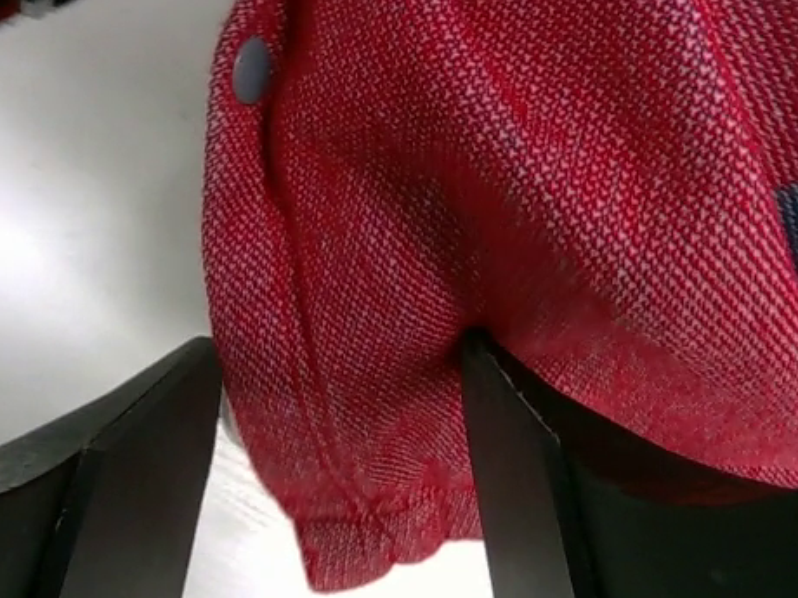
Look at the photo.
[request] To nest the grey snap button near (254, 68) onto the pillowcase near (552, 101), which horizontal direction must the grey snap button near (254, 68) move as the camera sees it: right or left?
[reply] Right.
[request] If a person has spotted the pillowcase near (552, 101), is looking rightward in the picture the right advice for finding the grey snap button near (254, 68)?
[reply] No.
